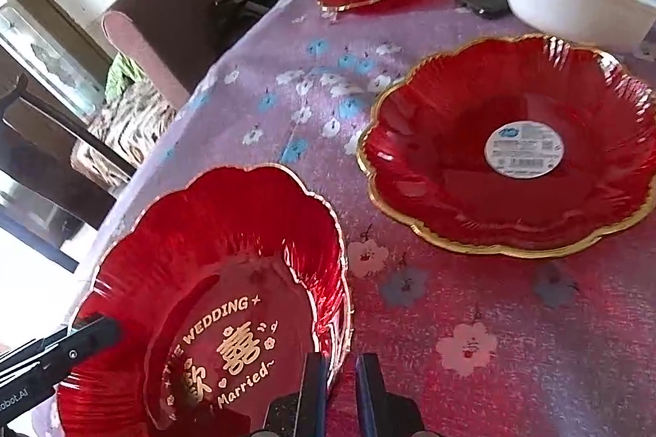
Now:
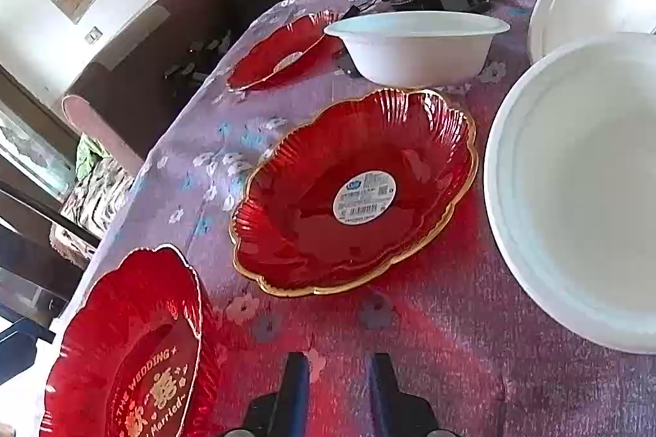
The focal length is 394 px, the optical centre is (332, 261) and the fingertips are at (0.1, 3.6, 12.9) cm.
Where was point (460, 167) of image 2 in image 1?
[651, 142]
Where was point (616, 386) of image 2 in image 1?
out of view
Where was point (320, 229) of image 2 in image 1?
[471, 176]
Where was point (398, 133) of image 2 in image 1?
[563, 87]
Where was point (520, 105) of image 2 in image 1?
out of view
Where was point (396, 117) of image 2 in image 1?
[560, 69]
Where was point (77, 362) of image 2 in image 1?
[112, 300]
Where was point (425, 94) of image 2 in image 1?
[595, 53]
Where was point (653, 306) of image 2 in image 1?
out of view
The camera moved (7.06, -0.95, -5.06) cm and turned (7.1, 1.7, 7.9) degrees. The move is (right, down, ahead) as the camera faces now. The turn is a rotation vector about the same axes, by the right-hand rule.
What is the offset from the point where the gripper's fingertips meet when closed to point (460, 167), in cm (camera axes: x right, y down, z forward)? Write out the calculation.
In image 1: (651, 142)
Lens distortion: too large to triangulate
Estimated depth: about 19.0 cm
Right of the camera: about 6.6 cm
Down from the camera: about -4.8 cm
Offset = (right, down, depth) - fingertips = (6.6, -4.8, 19.0) - (0.1, 3.6, 12.9) = (6.5, -8.4, 6.1) cm
Between the fingers? no
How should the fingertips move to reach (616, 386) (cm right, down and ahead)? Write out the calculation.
In image 1: out of view, so can't triangulate
Estimated depth: about 12.0 cm
Right of the camera: about 11.2 cm
Down from the camera: about 4.9 cm
Offset = (right, down, depth) - fingertips = (11.2, 4.9, 12.0) - (0.1, 3.6, 12.9) = (11.1, 1.3, -0.9) cm
Between the fingers? no
